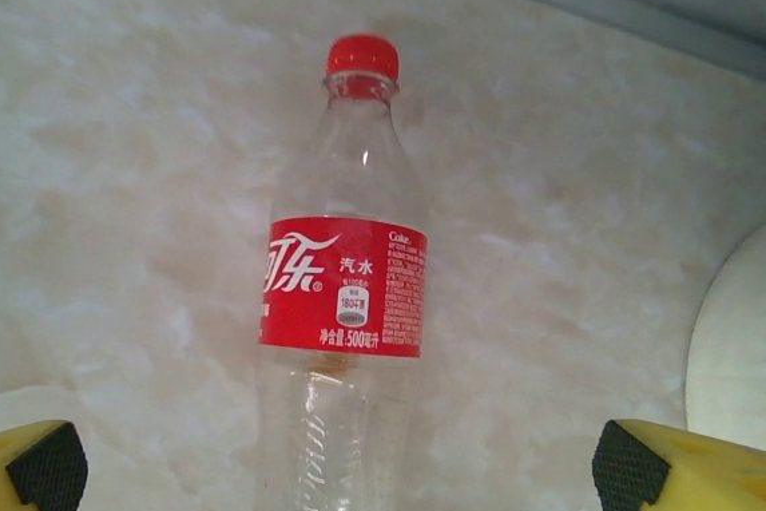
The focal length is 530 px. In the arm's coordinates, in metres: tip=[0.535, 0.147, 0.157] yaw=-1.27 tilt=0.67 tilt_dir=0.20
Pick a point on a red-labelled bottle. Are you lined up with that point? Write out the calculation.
Red-labelled bottle: pixel (342, 312)
Going straight down, the gripper lands at: (315, 398)
Gap right in the picture ~ 0.007 m
Gap up in the picture ~ 0.032 m
Picture right, in the arm's axes = (cos(yaw), sin(yaw)) = (cos(-1.27), sin(-1.27)) = (0.296, -0.955)
Picture up, in the arm's axes = (-sin(yaw), cos(yaw)) = (0.955, 0.296)
Move = gap right * picture right + gap up * picture up = 0.007 * (0.296, -0.955) + 0.032 * (0.955, 0.296) = (0.033, 0.003) m
Target = tip + move = (0.535, 0.147) + (0.033, 0.003) = (0.568, 0.150) m
Distance to move = sqrt(0.033**2 + 0.003**2) = 0.033 m
Lined up (within 0.02 m)? 0.033 >= 0.02, so no
